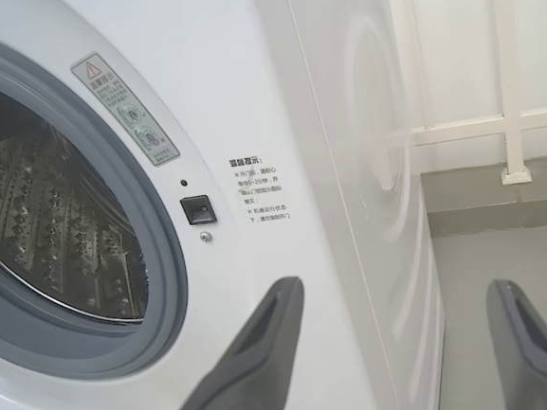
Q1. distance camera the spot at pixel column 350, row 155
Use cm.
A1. That's 38.2 cm.

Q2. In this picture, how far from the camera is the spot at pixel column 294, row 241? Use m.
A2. Approximately 0.326 m.

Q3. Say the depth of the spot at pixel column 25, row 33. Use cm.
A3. 35.4 cm or so.

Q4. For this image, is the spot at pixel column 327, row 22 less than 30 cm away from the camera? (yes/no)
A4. No.

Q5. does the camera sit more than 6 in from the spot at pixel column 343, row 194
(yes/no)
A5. Yes.

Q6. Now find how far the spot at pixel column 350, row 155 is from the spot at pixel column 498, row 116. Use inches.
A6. My estimate is 35.8 in.

